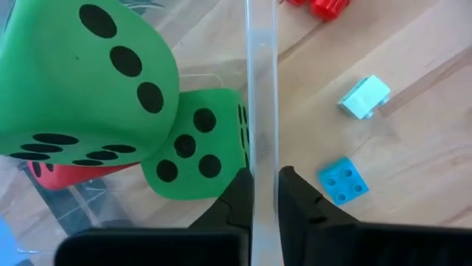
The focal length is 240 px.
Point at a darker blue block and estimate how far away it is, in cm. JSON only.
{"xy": [343, 183], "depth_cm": 20.9}
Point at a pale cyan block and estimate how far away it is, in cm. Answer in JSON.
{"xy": [367, 96], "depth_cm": 18.8}
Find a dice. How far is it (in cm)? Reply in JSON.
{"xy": [190, 170], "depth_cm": 16.9}
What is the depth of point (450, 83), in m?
0.200
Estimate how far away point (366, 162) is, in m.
0.223
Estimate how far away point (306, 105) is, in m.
0.230
